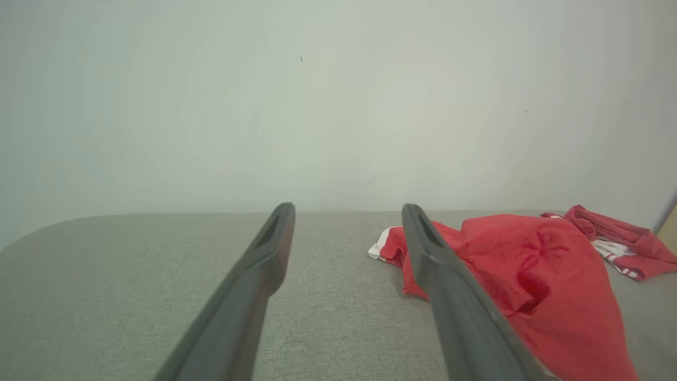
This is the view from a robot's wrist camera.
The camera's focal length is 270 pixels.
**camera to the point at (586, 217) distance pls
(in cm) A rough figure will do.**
47 cm.

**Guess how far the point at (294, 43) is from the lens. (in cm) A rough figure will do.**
Approximately 50 cm.

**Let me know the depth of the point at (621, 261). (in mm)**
It's 397 mm away.

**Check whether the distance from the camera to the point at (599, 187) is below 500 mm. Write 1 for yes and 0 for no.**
0

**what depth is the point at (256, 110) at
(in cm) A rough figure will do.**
About 54 cm from the camera.

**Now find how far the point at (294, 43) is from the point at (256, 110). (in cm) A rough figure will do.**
Approximately 15 cm.

